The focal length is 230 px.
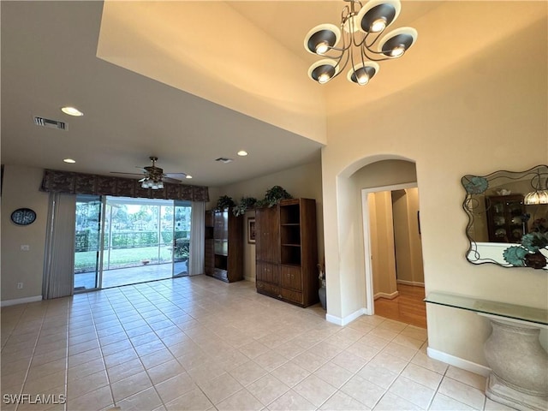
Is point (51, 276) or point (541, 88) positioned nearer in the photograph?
point (541, 88)

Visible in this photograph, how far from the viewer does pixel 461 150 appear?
8.42 feet

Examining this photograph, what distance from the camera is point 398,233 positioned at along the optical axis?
6.09 metres

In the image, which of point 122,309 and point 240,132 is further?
point 122,309

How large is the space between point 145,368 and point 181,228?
5.14 meters

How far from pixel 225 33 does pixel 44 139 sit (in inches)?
122

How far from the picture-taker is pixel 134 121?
2811 mm

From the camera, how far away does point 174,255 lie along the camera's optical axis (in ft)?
23.5

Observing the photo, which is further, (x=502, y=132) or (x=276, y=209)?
(x=276, y=209)

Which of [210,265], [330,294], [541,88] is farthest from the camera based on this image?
[210,265]

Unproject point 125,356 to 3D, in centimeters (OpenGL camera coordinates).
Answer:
(-180, -184, -284)

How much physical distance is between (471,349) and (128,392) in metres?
3.49

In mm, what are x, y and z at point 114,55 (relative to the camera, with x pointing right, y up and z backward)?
(-1242, 1169, -1816)

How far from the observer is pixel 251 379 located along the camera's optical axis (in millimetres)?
2369

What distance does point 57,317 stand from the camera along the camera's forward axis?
4098 millimetres

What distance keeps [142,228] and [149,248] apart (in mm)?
856

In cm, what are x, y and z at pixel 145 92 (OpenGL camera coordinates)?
(-123, 107, -223)

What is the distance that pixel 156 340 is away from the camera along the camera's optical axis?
10.6 ft

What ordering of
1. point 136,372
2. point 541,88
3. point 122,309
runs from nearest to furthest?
point 541,88 → point 136,372 → point 122,309

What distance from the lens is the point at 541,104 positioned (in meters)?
2.13

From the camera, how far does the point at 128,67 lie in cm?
188

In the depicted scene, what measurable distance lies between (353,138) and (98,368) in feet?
14.3

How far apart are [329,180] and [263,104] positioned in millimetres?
1611
